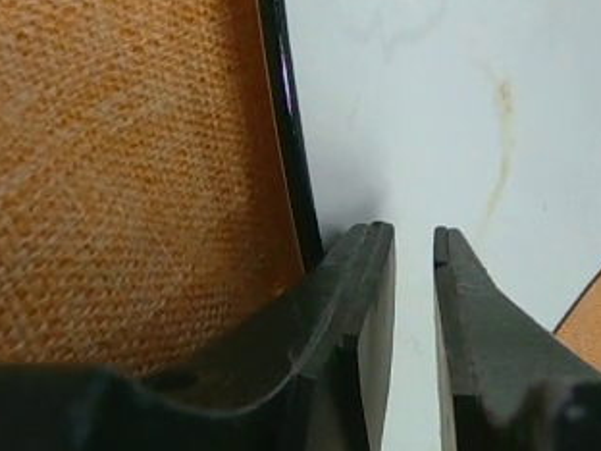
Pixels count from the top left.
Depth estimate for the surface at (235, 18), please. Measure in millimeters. The surface at (235, 18) sits about 119 mm away.
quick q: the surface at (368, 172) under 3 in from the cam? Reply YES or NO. NO
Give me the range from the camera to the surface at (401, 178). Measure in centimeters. About 16.9 cm.
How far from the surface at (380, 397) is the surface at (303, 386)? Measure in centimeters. Around 7.3 cm, point to point.
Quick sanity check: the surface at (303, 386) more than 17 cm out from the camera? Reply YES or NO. NO
